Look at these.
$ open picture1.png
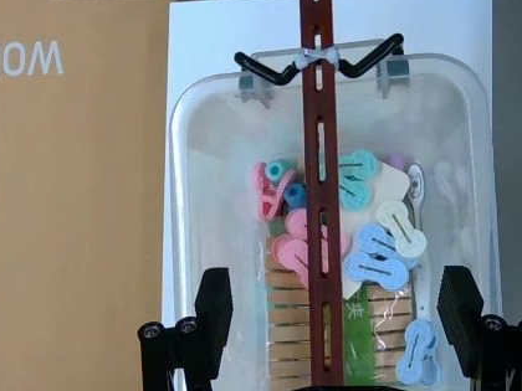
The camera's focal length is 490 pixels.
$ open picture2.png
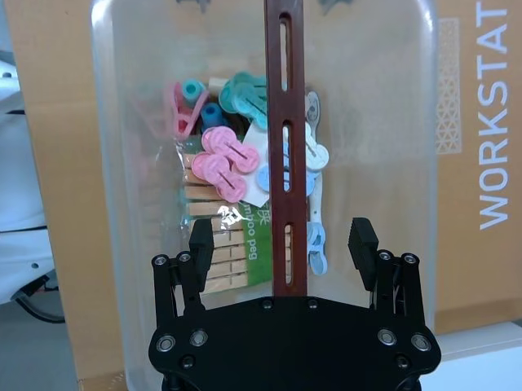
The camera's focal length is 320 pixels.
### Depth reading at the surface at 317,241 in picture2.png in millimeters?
321

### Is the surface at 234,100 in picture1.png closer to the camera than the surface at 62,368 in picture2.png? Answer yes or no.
Yes

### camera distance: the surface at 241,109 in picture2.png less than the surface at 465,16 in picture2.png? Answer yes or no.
Yes

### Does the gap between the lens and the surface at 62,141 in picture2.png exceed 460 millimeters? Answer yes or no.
No

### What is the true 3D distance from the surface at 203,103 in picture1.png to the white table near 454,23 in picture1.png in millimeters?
252

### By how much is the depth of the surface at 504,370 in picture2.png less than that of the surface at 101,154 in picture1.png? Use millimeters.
175

